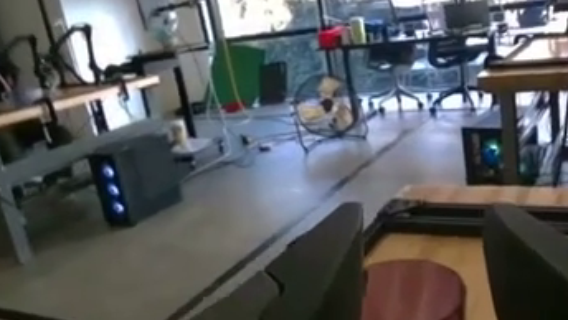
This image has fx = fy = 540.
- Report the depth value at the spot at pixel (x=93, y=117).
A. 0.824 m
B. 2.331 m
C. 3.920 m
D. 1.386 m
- C.
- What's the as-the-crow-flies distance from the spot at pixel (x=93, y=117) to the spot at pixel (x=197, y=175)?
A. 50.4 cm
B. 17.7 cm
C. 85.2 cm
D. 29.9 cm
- C.
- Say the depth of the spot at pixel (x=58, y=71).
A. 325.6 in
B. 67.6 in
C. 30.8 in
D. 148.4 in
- D.
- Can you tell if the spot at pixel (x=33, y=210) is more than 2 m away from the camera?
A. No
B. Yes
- B.
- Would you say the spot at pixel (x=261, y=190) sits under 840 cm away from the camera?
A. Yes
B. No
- A.
